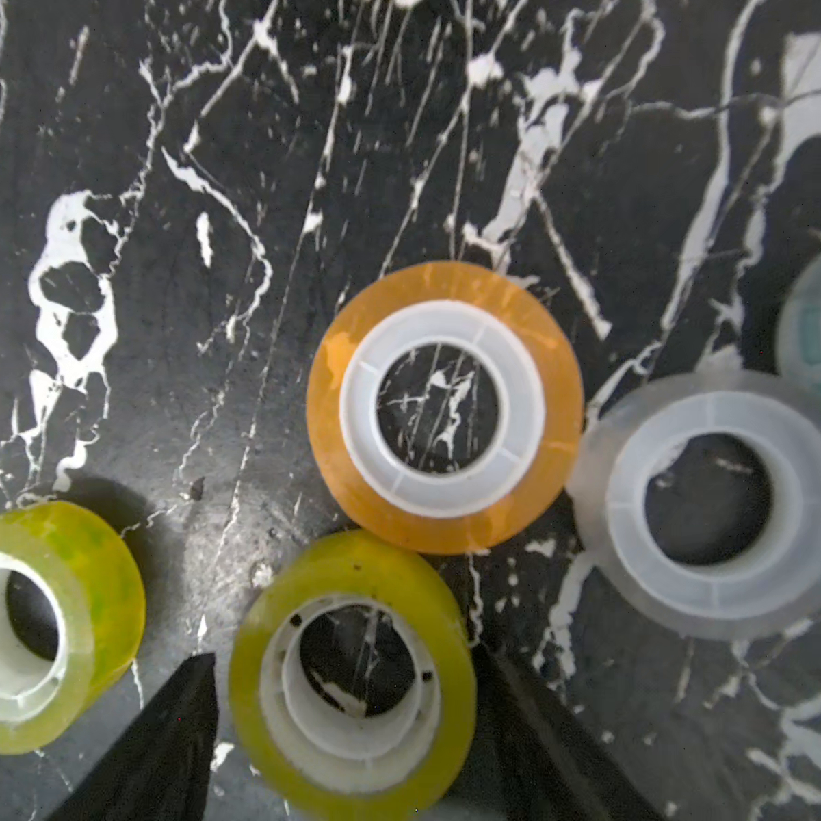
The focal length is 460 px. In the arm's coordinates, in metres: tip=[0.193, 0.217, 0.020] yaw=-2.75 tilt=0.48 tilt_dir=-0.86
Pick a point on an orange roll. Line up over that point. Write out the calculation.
Orange roll: pixel (443, 283)
Where the gripper would land: (364, 656)
Error right in the image ≈ 0.016 m
Error up in the image ≈ 0.075 m
Image right, in the arm's axes = (cos(yaw), sin(yaw)) = (cos(-2.75), sin(-2.75)) = (-0.924, -0.382)
Image up, in the arm's axes = (-sin(yaw), cos(yaw)) = (0.382, -0.924)
Move = error right · image right + error up · image up = 0.016 · (-0.924, -0.382) + 0.075 · (0.382, -0.924) = (0.014, -0.075) m
Goal = tip + move = (0.193, 0.217) + (0.014, -0.075) = (0.207, 0.142) m
Length of the move = √(0.014² + (-0.075)²) = 0.076 m
Lined up already (within 0.02 m)? 0.076 ≥ 0.02, so no
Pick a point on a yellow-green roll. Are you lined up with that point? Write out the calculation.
Yellow-green roll: pixel (351, 565)
Where the gripper would land: (364, 656)
Error right in the image ≈ 0.000 m
Error up in the image ≈ 0.024 m
Image right, in the arm's axes = (cos(yaw), sin(yaw)) = (cos(-2.75), sin(-2.75)) = (-0.924, -0.382)
Image up, in the arm's axes = (-sin(yaw), cos(yaw)) = (0.382, -0.924)
Move = error right · image right + error up · image up = 0.000 · (-0.924, -0.382) + 0.024 · (0.382, -0.924) = (0.009, -0.022) m
Goal = tip + move = (0.193, 0.217) + (0.009, -0.022) = (0.202, 0.195) m
Length of the move = √(0.009² + (-0.022)²) = 0.024 m
Lined up (within 0.02 m)? 0.024 ≥ 0.02, so no
